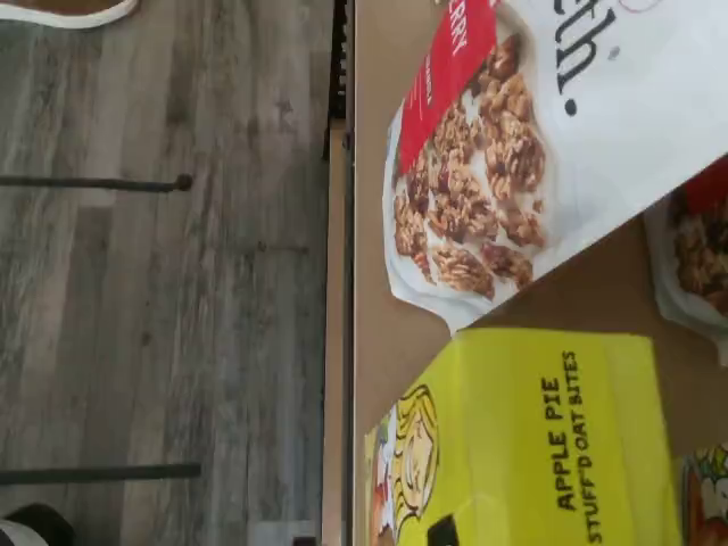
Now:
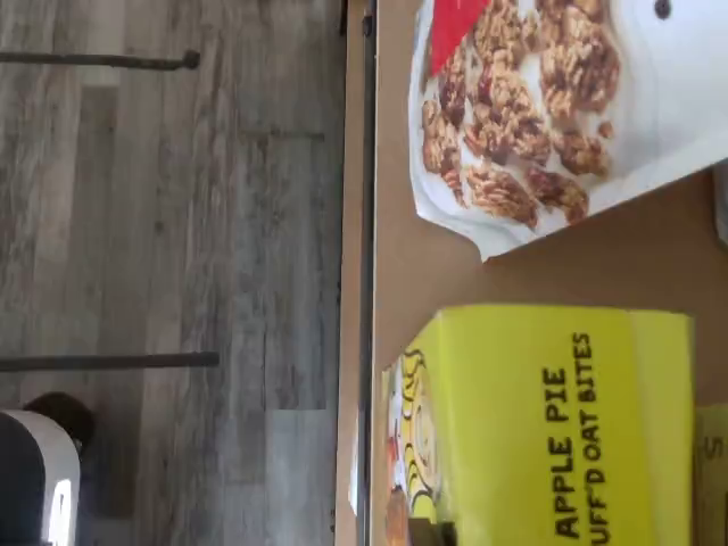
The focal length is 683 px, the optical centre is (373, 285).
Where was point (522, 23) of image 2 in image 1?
[470, 127]
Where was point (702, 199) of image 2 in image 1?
[642, 281]
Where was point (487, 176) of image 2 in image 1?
[449, 254]
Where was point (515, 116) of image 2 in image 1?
[468, 201]
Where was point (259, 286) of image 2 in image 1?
[244, 394]
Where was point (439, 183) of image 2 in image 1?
[410, 265]
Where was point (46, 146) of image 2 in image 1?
[40, 262]
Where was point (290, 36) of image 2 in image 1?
[277, 161]
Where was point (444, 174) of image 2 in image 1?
[414, 256]
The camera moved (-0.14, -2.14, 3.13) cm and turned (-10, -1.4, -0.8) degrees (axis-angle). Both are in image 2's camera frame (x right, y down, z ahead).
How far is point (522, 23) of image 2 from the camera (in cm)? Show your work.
Match in image 1: (470, 127)
Lens distortion: small
Corrected for the turn = (470, 127) rotated by (10, 1.4, 0.8) degrees = (497, -5)
Shift in y = -5 − 23 = -28 px
Pixels from centre = -5 − 285 = -290 px
Depth = (focal length × move down − pixels from centre × move ahead) ÷ shift = (683 × (-2.14) − (-290) × 3.13) ÷ (-28) = (-1461.62 − (-907.7)) ÷ (-28) = -553.92 ÷ (-28) = 19.8 cm
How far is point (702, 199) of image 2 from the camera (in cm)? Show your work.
Match in image 1: (642, 281)
Lens distortion: small
Corrected for the turn = (642, 281) rotated by (10, 1.4, 0.8) degrees = (667, 164)
Shift in x = 667 − 702 = -35 px
Pixels from centre = 667 − 373 = 294 px
Depth = (focal length × move right − pixels from centre × move ahead) ÷ shift = (683 × (-0.14) − 294 × 3.13) ÷ (-35) = (-95.62 − 920.22) ÷ (-35) = -1015.84 ÷ (-35) = 29.0 cm
